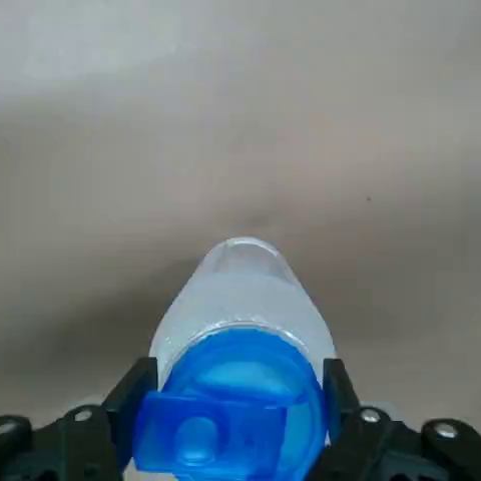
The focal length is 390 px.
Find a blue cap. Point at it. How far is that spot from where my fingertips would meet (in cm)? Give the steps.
Where the fingertips would meet: pixel (241, 372), depth ≈ 15.6 cm
Blue cap: pixel (236, 413), depth ≈ 12.1 cm
Forward = object depth - fingertip depth = 12.1 - 15.6 = -3.5 cm
Right of the fingertips ≈ 0.0 cm
Down from the fingertips ≈ 0.2 cm
Distance = sqrt(forward^2 + right^2 + down^2) = sqrt((-3.5)^2 + 0.0^2 + 0.2^2) = 3.5 cm
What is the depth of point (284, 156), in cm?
41.4
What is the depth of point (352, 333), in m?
0.471
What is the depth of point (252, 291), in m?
0.174
